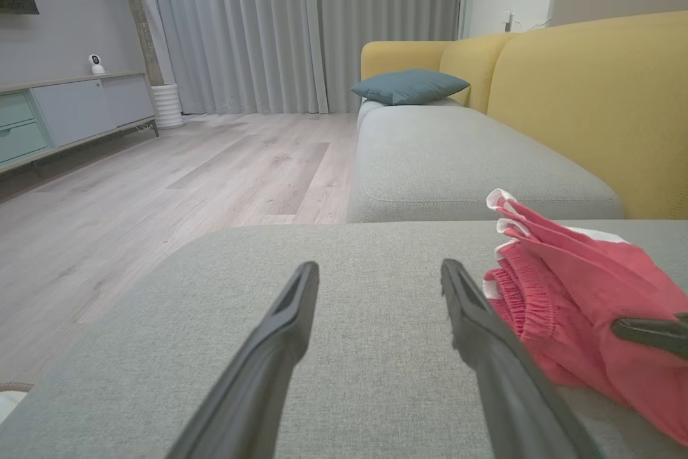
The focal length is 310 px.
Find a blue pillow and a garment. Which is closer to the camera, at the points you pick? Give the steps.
Blue pillow: pixel (409, 86), depth ≈ 154.8 cm
Garment: pixel (581, 287), depth ≈ 17.6 cm
Comparison: 17.6 < 154.8
Answer: garment
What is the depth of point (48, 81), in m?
1.59
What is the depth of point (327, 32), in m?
3.13
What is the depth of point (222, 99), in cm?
341.5
